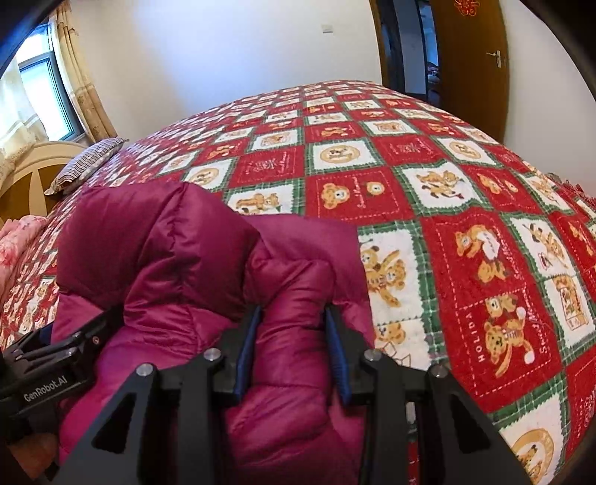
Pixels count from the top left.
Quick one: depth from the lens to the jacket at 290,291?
about 11.3 centimeters

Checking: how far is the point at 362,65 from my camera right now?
about 145.5 centimeters

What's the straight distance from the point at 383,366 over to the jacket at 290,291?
about 6.0 centimeters

